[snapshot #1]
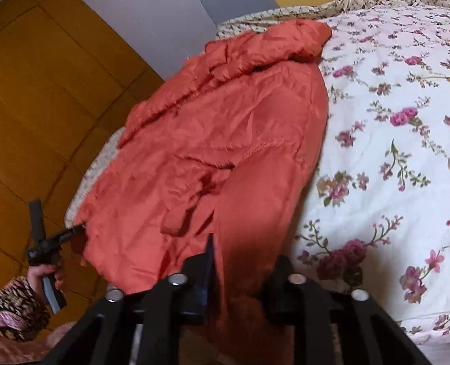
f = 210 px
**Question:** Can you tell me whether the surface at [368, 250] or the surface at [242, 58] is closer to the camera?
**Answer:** surface at [368, 250]

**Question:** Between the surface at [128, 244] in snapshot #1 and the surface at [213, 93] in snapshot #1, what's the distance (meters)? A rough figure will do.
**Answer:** 0.24

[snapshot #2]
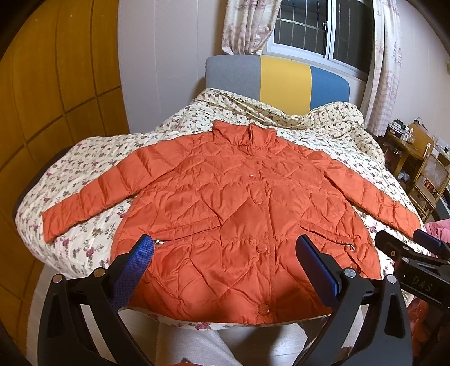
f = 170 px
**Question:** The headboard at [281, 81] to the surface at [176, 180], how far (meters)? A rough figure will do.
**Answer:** 1.08

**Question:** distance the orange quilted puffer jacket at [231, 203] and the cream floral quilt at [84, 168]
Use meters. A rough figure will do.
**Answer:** 0.57

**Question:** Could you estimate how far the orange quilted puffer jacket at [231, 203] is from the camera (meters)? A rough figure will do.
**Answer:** 0.33

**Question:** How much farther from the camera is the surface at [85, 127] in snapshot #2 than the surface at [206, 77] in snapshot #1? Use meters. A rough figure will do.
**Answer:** 0.70

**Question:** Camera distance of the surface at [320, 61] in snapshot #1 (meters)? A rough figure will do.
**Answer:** 0.25

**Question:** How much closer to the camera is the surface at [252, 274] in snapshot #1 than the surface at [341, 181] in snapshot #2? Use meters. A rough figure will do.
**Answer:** 0.33

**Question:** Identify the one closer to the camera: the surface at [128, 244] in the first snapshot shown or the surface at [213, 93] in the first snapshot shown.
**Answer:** surface at [128, 244] in the first snapshot shown

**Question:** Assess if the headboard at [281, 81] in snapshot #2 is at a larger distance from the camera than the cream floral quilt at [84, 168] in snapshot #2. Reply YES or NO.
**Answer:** YES

